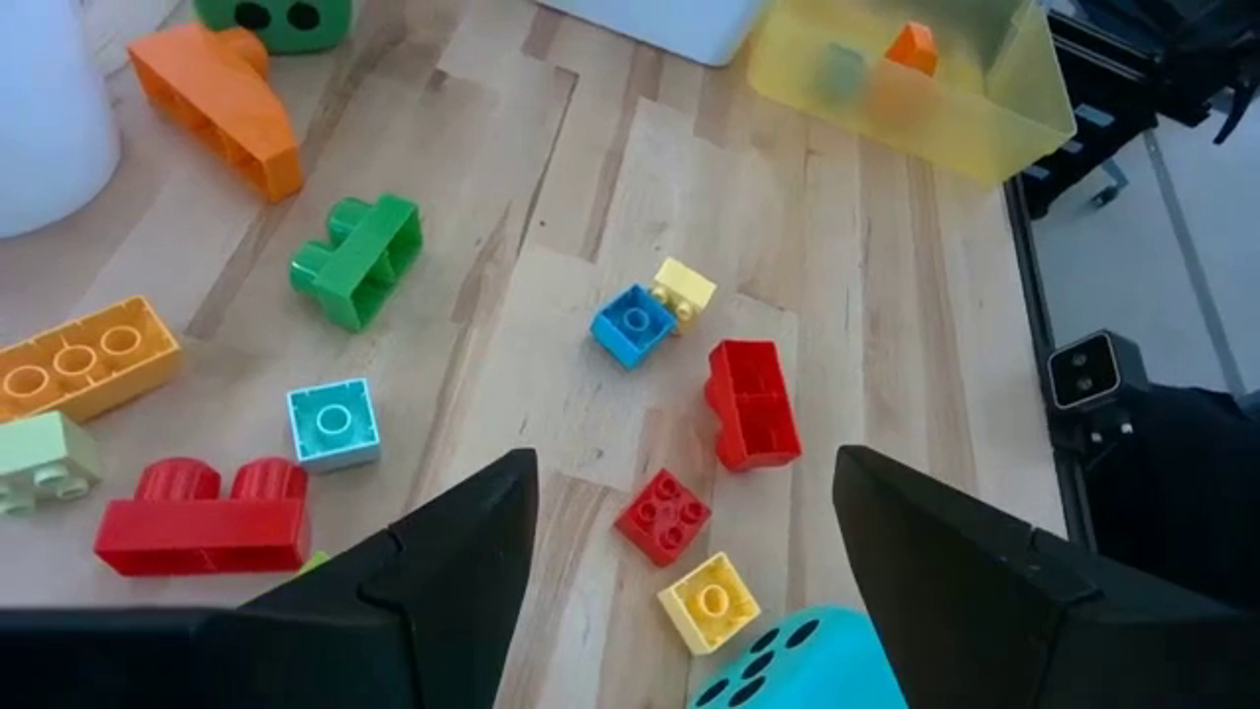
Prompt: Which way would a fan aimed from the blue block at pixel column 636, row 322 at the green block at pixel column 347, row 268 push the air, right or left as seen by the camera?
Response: Left.

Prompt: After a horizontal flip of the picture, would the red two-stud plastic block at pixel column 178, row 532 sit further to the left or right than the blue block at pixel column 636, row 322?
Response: Right.

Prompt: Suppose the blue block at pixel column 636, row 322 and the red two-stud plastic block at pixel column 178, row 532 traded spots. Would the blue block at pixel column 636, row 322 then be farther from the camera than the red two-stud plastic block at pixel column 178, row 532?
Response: No.

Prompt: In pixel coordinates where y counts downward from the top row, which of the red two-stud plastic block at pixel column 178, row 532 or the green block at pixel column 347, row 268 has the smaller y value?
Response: The green block.

